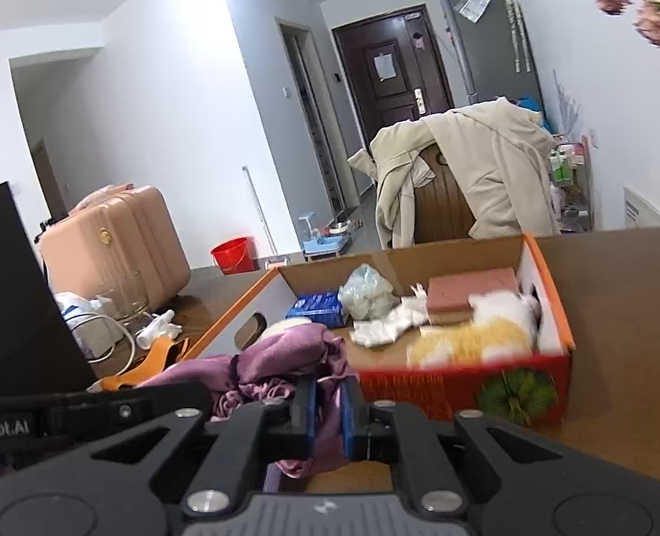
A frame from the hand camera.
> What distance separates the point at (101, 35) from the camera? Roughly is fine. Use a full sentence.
The camera is separated from the point at (101, 35) by 2.8 m.
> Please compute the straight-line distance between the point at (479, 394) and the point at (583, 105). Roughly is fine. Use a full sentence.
The vector from the point at (479, 394) to the point at (583, 105) has a length of 1.8 m.
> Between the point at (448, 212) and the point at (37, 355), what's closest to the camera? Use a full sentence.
Of the point at (448, 212) and the point at (37, 355), the camera is closer to the point at (37, 355).
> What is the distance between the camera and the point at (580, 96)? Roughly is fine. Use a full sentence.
The camera sees the point at (580, 96) at a depth of 1.4 m.
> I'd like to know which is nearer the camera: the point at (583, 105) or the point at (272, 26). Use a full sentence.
Checking the point at (583, 105) against the point at (272, 26), the one with less depth is the point at (583, 105).
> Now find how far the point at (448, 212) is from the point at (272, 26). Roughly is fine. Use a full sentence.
Measured point to point, the point at (272, 26) and the point at (448, 212) are 2.9 m apart.
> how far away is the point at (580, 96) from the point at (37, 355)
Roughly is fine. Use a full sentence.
Going straight from the point at (37, 355) to the point at (580, 96) covers 2.1 m.
